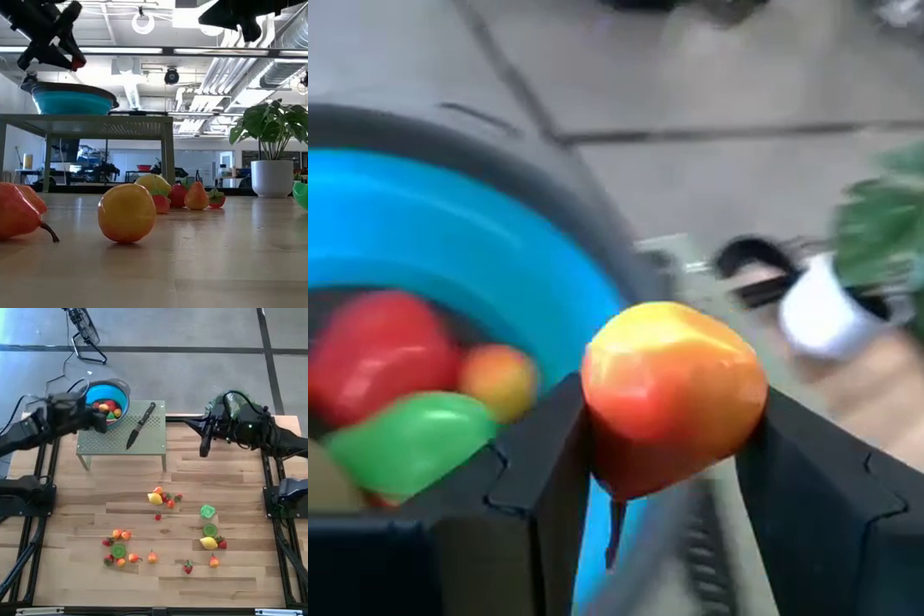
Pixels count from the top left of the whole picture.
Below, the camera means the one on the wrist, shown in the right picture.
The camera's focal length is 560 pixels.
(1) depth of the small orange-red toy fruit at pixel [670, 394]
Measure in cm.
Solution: 8.1 cm.
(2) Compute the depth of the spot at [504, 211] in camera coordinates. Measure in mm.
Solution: 225 mm.
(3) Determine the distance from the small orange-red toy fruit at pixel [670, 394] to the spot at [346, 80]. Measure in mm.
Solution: 2322 mm.
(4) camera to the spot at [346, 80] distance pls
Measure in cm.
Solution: 200.1 cm.
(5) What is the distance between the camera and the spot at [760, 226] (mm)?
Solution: 2428 mm.
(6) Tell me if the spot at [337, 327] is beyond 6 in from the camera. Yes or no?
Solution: Yes.
